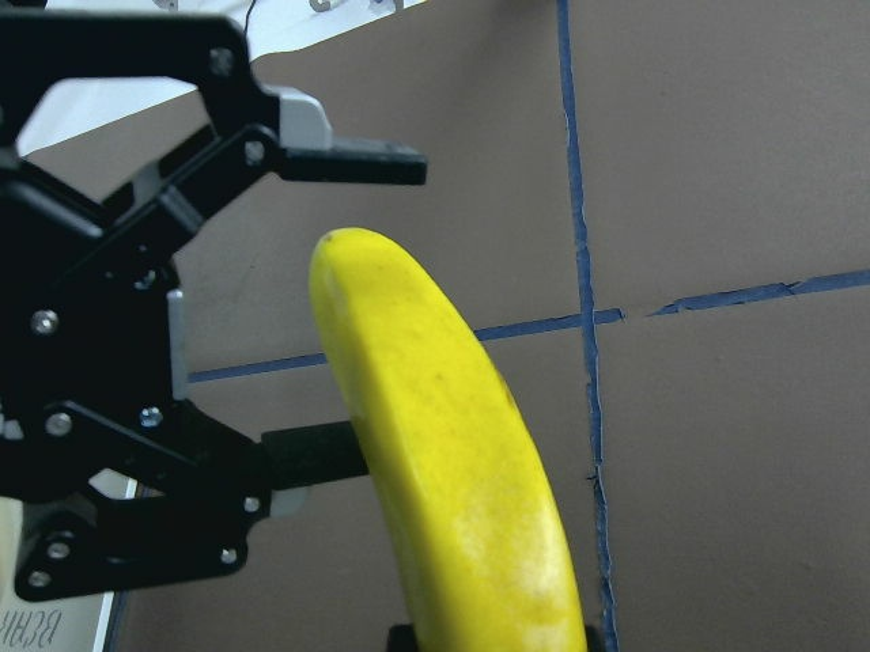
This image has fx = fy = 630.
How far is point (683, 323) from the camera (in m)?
0.42
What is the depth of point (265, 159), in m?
0.15
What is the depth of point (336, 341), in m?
0.16
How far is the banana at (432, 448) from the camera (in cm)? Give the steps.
Actual span ≈ 3.6 cm
Edges: (369, 469), (522, 420)
Span in the image = √((522 - 369)² + (469 - 420)²) = 161 px
Depth = focal length · actual span / span in the image = 630 · 3.6 / 161 = 14.1 cm
